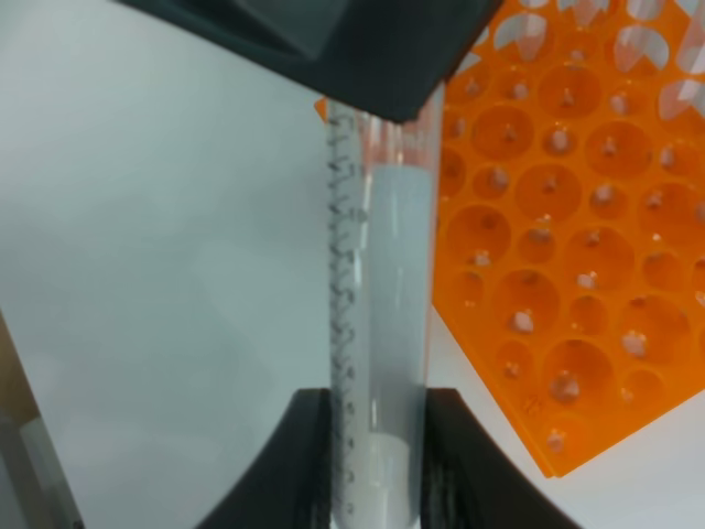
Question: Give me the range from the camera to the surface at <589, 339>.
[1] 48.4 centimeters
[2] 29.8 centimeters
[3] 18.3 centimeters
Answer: 2

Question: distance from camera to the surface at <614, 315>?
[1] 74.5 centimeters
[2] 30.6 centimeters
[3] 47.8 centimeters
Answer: 2

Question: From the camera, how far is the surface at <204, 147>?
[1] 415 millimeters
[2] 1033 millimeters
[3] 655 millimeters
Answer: 1

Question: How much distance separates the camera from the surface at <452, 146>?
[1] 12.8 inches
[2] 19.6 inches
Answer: 1

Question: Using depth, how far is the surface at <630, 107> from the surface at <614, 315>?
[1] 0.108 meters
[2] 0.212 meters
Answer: 1

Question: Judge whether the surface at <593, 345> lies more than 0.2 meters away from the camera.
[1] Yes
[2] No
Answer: 1

